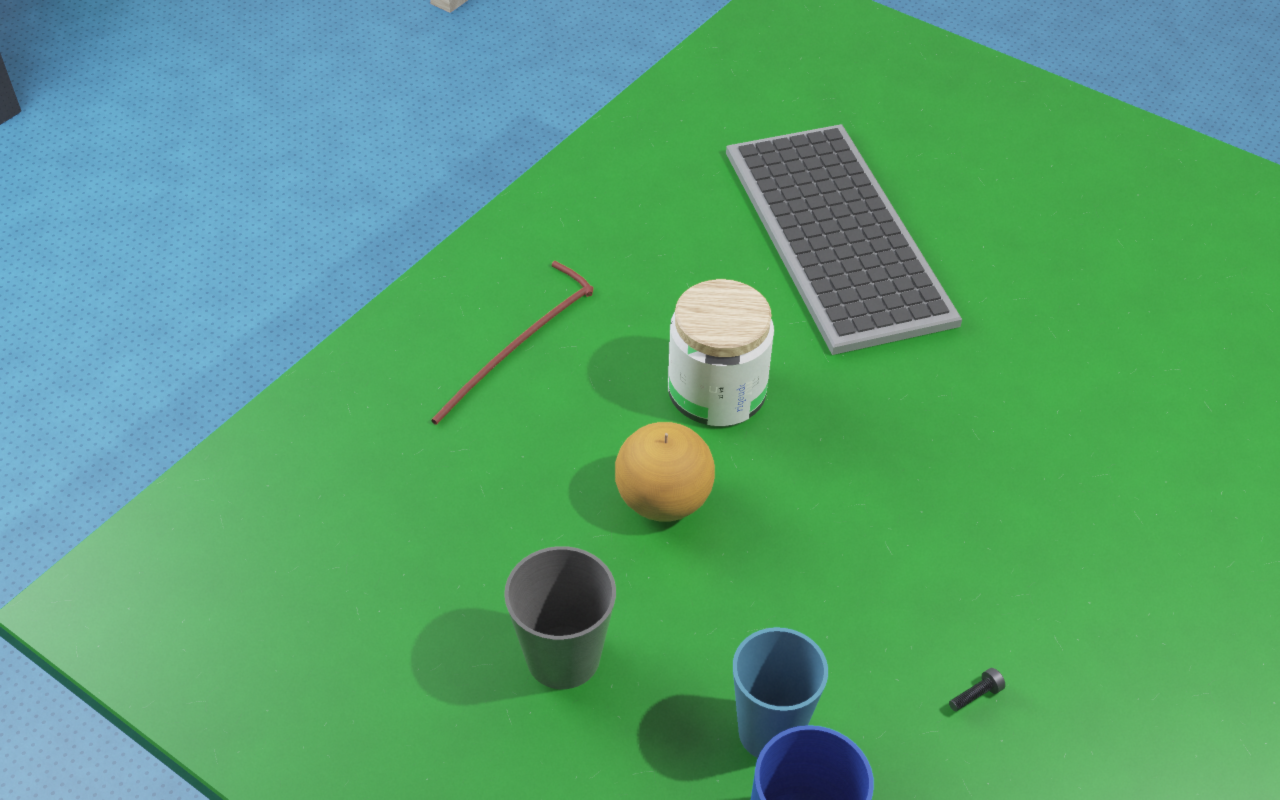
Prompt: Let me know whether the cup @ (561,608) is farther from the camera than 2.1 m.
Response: No

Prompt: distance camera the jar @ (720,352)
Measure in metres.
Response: 1.28 m

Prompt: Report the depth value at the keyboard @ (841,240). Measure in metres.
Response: 1.49 m

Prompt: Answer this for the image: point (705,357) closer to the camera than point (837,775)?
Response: No

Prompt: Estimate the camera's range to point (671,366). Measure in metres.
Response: 1.33 m

